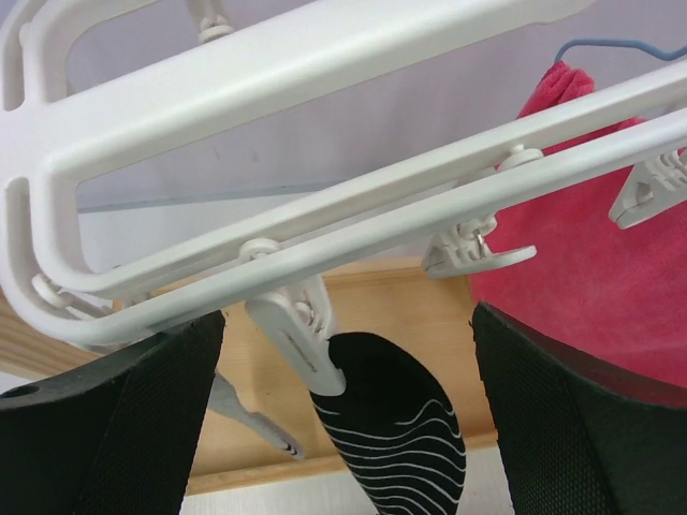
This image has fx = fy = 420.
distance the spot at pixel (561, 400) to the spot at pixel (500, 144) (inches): 2.4
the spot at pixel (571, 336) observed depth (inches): 16.2
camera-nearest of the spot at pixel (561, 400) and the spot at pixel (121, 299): spot at pixel (561, 400)
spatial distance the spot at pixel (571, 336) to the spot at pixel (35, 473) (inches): 17.3
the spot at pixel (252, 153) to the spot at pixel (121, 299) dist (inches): 19.5
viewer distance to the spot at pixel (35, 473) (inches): 2.5
